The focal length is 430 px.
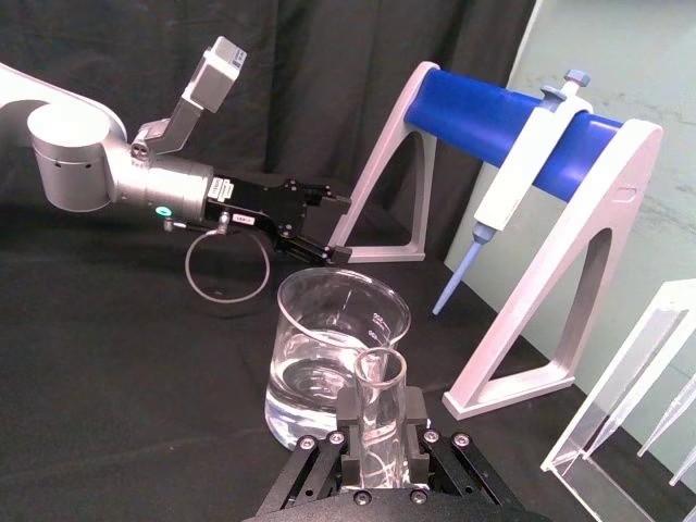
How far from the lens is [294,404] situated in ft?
0.99

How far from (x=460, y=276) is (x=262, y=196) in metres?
0.21

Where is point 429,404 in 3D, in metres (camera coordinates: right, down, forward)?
(0.078, 0.136, 0.408)

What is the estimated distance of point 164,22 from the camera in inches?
26.89

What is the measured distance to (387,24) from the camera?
0.80m

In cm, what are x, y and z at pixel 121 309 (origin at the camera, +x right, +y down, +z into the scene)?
(-22.3, 4.7, 42.1)

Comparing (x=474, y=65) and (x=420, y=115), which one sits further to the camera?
(x=474, y=65)

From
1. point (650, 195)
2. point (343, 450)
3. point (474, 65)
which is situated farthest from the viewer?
point (474, 65)

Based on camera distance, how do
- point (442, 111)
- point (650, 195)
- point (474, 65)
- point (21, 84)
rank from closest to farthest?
point (21, 84) → point (442, 111) → point (650, 195) → point (474, 65)

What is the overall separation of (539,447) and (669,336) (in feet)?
0.51

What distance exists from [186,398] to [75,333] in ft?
0.41

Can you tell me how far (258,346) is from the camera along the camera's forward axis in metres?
0.42

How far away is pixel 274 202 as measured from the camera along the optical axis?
43.1cm

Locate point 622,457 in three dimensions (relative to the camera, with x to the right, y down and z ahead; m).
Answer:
(0.254, 0.180, 0.391)

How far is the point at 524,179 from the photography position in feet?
1.16

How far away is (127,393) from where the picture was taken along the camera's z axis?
0.34 metres

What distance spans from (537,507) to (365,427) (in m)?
0.28

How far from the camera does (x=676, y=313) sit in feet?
0.92

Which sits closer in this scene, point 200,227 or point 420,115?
point 200,227

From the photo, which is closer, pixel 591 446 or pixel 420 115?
pixel 591 446

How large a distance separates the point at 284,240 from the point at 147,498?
0.23m

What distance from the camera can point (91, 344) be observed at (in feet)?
1.23

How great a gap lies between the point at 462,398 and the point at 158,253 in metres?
0.38
